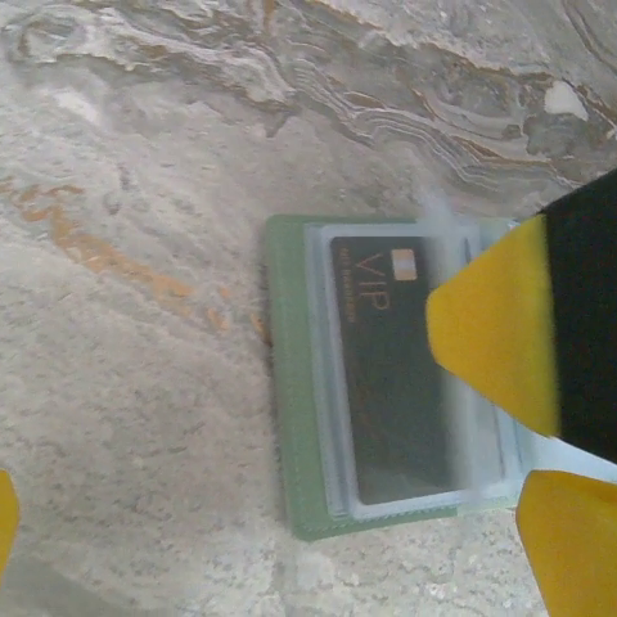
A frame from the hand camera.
Prompt: What's the distance between the gripper's fingertips and the dark credit card at (x=396, y=378)? Give it in cm. Say it as you would aloud.
Response: Eight centimetres

Prompt: Determine if the end effector, advanced 20 centimetres along its pointing direction, would still be short of the card holder at (x=288, y=386).
Response: No

